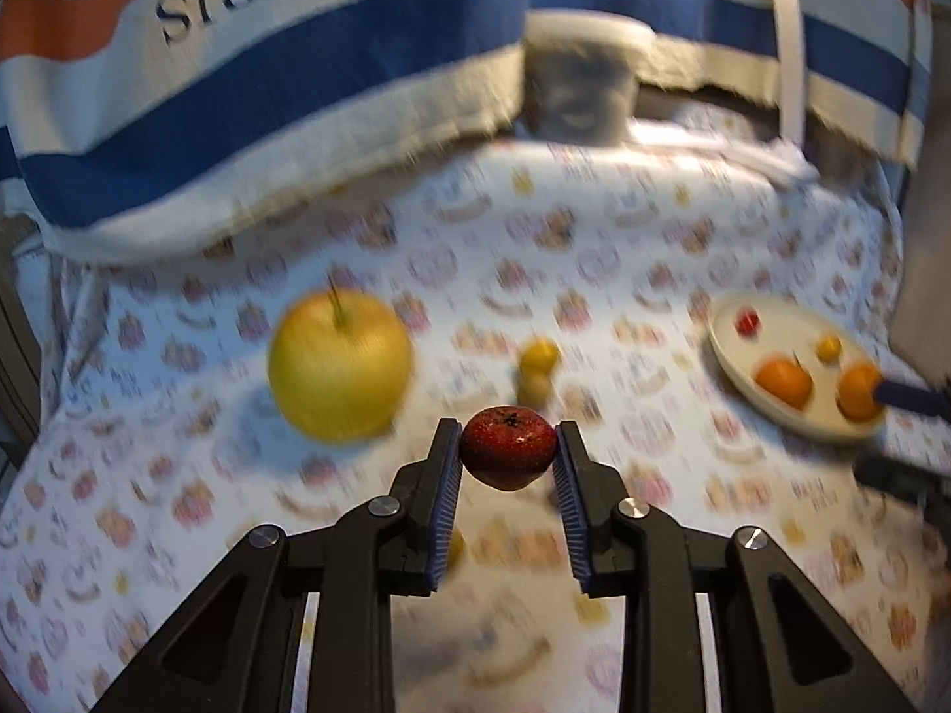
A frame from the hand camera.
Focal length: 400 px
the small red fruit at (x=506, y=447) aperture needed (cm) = 2.5
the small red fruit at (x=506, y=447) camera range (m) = 0.105
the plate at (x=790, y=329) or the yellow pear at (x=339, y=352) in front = yellow pear
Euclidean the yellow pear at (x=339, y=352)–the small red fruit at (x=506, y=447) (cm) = 12.0
